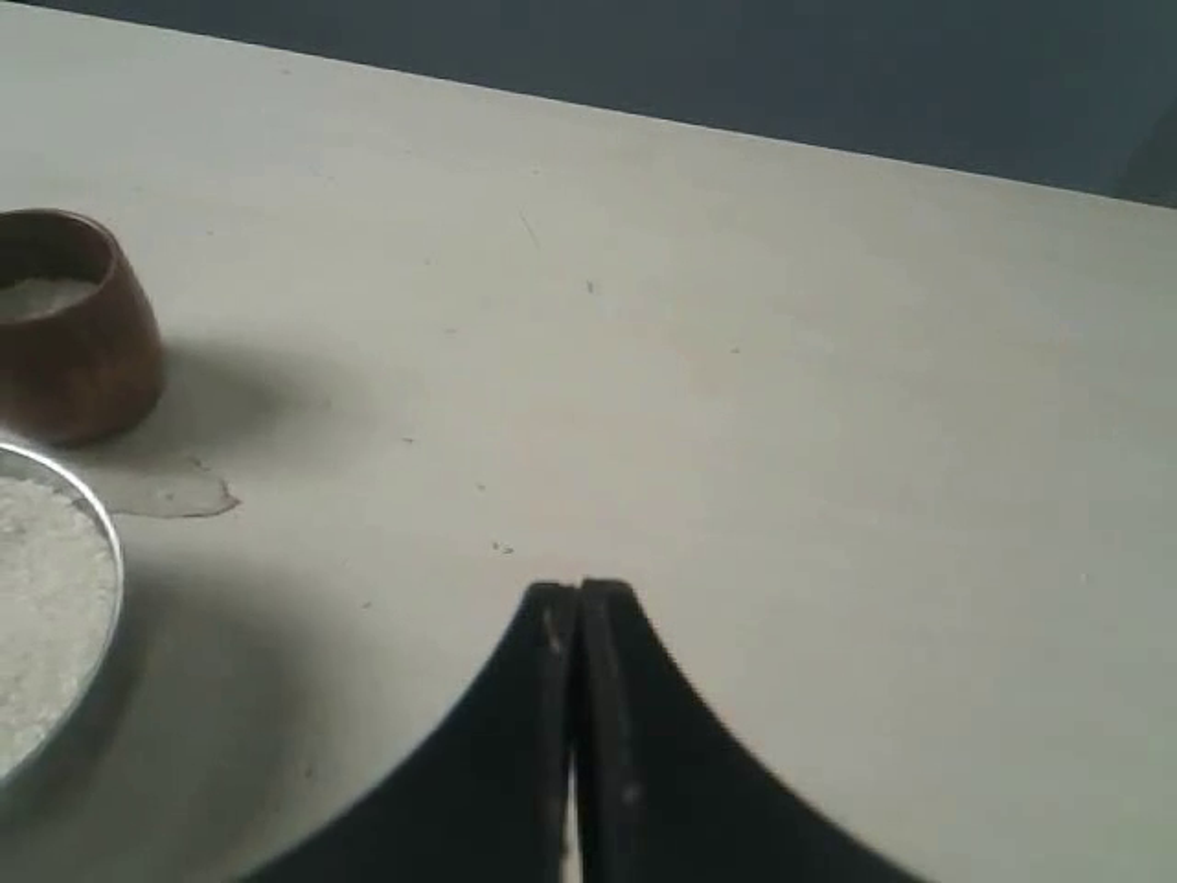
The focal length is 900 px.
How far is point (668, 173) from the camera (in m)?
0.583
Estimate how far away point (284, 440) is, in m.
0.406
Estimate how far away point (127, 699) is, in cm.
32.4
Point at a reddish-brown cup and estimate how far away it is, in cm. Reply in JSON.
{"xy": [83, 363], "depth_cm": 34.7}
